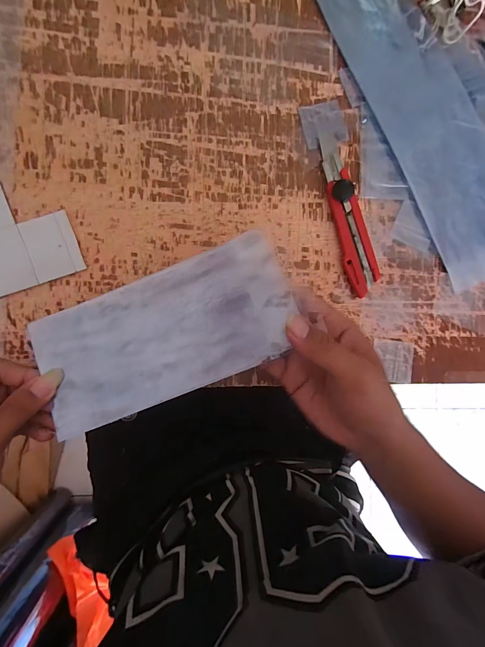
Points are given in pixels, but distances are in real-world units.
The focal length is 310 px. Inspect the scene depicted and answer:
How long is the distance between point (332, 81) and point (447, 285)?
0.849 feet

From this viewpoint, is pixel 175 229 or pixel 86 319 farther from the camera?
pixel 175 229

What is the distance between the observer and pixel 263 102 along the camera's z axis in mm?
324

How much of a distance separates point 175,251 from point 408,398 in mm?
1350

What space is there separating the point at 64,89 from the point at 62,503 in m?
1.216

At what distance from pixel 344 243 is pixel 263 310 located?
0.432 feet

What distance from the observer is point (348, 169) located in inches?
13.04

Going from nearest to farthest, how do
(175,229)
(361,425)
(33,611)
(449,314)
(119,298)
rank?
(361,425) → (119,298) → (175,229) → (449,314) → (33,611)

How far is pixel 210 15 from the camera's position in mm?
323

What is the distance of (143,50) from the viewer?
311mm

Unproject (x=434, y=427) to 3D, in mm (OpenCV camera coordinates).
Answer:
(831, 452, 1323)

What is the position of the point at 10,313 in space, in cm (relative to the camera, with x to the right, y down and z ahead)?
(-21.5, -0.9, 28.3)

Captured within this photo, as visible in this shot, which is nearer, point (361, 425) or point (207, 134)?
point (361, 425)

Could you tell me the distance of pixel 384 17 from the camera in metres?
0.345

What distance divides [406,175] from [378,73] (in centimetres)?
12.1

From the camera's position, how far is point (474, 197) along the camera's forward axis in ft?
1.093

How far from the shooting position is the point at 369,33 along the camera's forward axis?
34.1 cm

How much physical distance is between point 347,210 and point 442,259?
0.401ft

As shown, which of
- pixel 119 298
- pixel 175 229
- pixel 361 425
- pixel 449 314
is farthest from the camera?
pixel 449 314

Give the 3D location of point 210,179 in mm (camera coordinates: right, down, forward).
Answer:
(-33, -148, 314)

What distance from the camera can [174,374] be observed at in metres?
0.257

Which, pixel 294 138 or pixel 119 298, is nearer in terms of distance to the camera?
pixel 119 298

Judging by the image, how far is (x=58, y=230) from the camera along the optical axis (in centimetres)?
29.1
